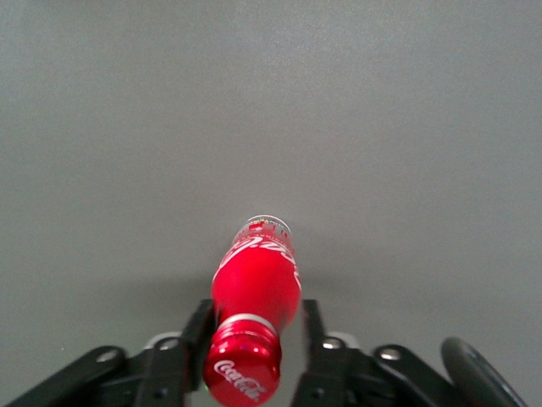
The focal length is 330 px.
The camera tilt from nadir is 8°.
